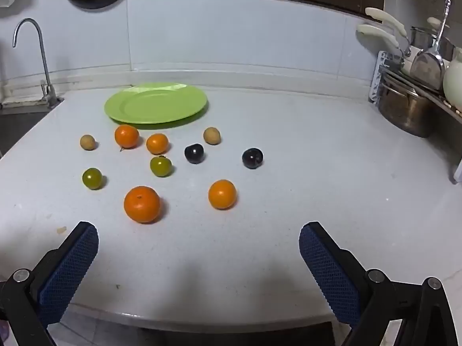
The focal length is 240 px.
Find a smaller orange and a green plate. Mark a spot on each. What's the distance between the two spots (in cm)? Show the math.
Smaller orange: at (222, 193), depth ≈ 26.5 cm
Green plate: at (145, 104), depth ≈ 51.8 cm
Difference across the image ≈ 20.5 cm
Depth difference = 51.8 − 26.5 = 25.3 cm
Distance = √(difference across the image² + depth difference²) = √(20.5² + 25.3²) = 32.6 cm
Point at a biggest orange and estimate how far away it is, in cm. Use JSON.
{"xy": [141, 204], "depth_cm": 24.3}
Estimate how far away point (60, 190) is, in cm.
29.6
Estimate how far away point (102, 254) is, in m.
0.220
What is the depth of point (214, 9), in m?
0.524
